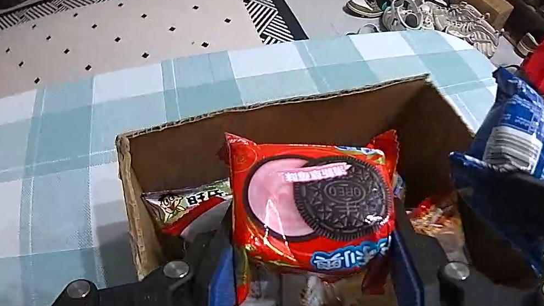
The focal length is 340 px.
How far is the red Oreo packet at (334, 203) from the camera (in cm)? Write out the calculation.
True size ≈ 4.9 cm
Edges: (232, 206), (392, 202)
Size in pixels = √((392 - 232)² + (206 - 202)²) = 160 px
Distance from the camera = focal length · true size / size in pixels = 340 · 4.9 / 160 = 10.4 cm
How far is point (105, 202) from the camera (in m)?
0.27
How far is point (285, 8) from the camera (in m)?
1.46
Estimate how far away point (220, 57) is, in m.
0.43
